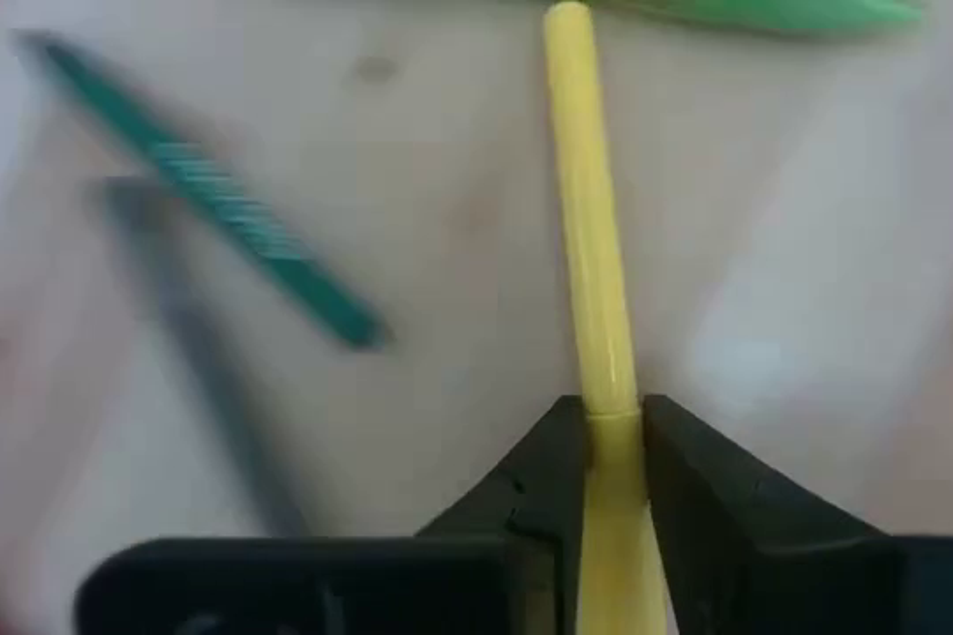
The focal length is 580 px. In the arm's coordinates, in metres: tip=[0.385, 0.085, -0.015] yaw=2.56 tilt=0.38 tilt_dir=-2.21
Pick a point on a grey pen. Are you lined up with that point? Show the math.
Grey pen: pixel (133, 194)
Where the gripper would land: (611, 421)
Offset right in the picture ≈ -0.088 m
Offset up in the picture ≈ 0.041 m
Picture right, in the arm's axes = (cos(yaw), sin(yaw)) = (cos(2.56), sin(2.56)) = (-0.836, 0.549)
Picture up, in the arm's axes = (-sin(yaw), cos(yaw)) = (-0.549, -0.836)
Move = offset right · picture right + offset up · picture up = -0.088 · (-0.836, 0.549) + 0.041 · (-0.549, -0.836) = (0.051, -0.083) m
New position = tip + move = (0.385, 0.085) + (0.051, -0.083) = (0.436, 0.002) m
Length of the move = √(0.051² + (-0.083)²) = 0.097 m
Lined up (within 0.02 m)? 0.097 ≥ 0.02, so no
